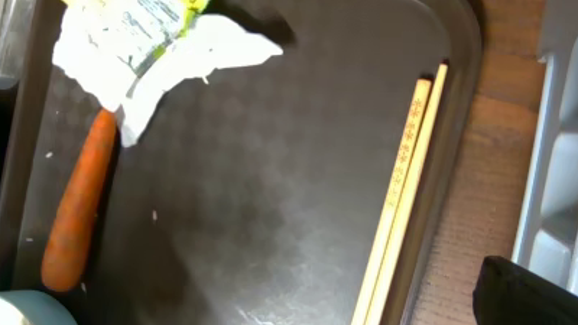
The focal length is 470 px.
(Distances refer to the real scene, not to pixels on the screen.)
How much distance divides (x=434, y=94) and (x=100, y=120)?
21.3cm

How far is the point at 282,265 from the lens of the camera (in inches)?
11.50

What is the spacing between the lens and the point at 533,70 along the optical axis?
0.251 m

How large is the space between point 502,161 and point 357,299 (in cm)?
10.9

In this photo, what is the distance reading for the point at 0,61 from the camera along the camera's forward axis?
0.322m

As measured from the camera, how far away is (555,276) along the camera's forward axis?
0.648ft

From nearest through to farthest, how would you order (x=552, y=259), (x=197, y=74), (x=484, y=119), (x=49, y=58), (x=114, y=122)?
(x=552, y=259), (x=484, y=119), (x=197, y=74), (x=114, y=122), (x=49, y=58)

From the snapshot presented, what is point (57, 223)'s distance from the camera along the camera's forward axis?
0.312 m

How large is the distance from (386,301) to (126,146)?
19.2 centimetres

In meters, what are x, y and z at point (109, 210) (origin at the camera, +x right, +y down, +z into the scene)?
(-0.128, 0.034, 0.326)

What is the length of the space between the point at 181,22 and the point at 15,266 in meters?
0.239

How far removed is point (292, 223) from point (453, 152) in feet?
0.325

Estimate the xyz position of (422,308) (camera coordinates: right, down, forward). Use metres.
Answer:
(0.072, 0.080, 0.274)

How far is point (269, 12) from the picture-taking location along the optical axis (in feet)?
0.931

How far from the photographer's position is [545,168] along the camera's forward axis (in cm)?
20.6

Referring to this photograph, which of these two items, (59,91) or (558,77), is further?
(59,91)

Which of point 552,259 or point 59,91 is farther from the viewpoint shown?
point 59,91

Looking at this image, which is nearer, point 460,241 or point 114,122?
point 460,241

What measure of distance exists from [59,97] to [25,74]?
3.6 centimetres

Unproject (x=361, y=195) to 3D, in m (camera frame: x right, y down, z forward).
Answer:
(0.041, 0.018, 0.276)

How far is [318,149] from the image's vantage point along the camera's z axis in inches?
11.09

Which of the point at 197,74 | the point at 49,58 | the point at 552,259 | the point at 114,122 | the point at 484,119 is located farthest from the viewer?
the point at 49,58

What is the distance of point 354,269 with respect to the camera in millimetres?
280
